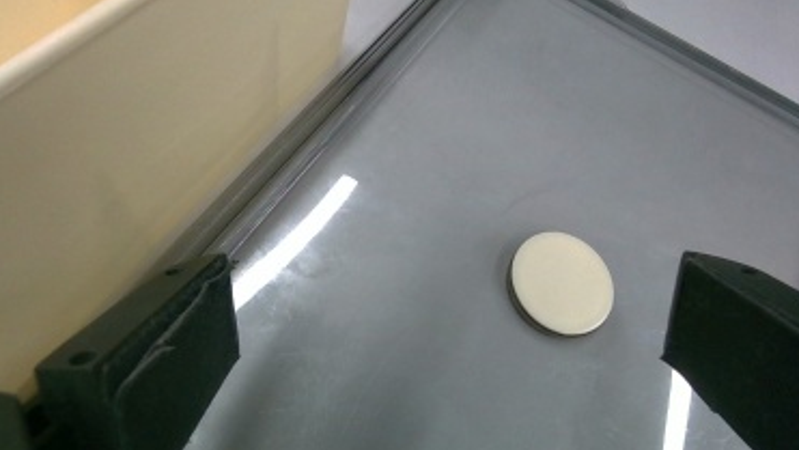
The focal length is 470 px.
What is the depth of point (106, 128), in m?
0.087
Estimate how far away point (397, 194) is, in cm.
15.8
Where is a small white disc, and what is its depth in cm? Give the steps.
Position in the image: (558, 280)
Edges: (520, 245), (599, 325)
Apparent size = sqrt((599 - 520)**2 + (325 - 245)**2) = 112 px
True size ~ 3.5 cm
Depth = focal length * true size / apparent size = 470 * 3.5 / 112 = 14.7 cm
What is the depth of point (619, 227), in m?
0.171
